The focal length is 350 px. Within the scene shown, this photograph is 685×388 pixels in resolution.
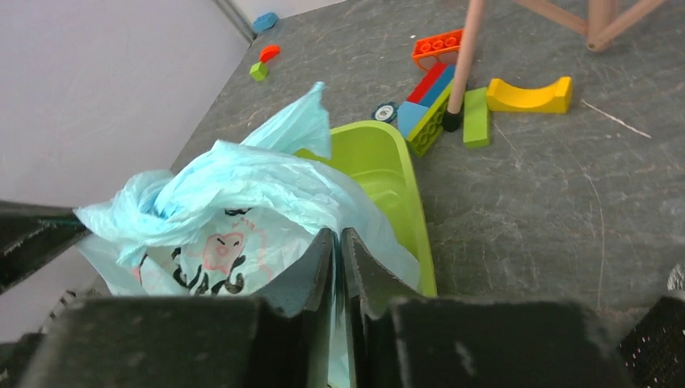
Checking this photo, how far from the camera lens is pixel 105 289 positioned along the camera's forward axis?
631 millimetres

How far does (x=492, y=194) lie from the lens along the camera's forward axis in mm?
339

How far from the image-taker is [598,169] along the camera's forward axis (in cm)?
30.1

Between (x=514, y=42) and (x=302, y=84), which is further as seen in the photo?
(x=302, y=84)

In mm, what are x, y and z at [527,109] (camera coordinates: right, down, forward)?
(194, -89, 360)

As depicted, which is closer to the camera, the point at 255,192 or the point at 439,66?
the point at 255,192

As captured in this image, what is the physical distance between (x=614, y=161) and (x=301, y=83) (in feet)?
1.586

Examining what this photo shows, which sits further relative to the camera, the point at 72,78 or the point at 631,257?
the point at 72,78

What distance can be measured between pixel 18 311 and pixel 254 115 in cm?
55.9

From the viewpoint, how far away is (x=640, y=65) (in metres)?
0.329

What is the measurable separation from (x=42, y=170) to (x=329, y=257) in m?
0.751

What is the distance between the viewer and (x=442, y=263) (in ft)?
1.082

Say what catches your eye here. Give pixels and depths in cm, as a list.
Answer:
- yellow arch block [529,94]: 36.1 cm
- tripod leg [464,56]: 32.9 cm

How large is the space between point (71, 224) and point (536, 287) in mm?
384

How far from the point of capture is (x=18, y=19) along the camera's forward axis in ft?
1.904

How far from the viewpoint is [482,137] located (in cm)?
36.2

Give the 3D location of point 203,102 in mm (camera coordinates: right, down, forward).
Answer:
(-338, -228, 851)

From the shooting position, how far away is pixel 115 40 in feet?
2.265
